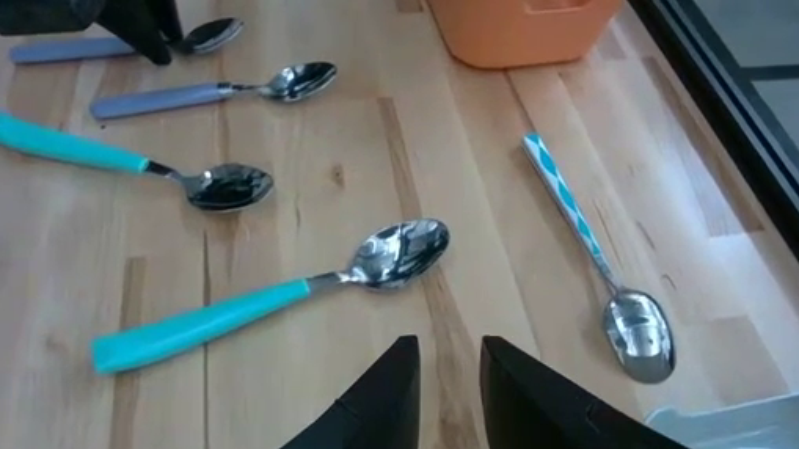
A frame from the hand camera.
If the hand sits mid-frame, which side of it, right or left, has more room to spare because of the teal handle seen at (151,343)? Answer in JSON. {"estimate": "right"}
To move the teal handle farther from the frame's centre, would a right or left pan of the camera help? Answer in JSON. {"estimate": "right"}
